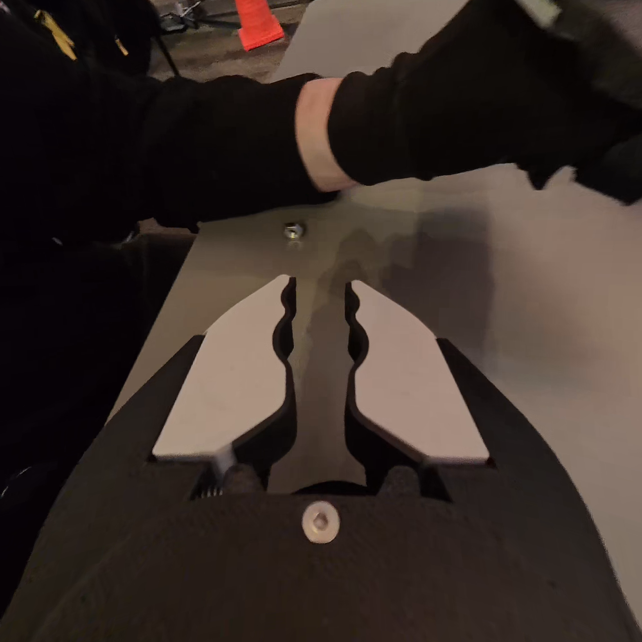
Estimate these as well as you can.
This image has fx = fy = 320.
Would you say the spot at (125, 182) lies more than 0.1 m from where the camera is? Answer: Yes
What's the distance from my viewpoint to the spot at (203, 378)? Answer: Approx. 0.081 m
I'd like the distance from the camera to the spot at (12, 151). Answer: Approx. 0.200 m
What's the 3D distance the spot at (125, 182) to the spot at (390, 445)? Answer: Approx. 0.278 m
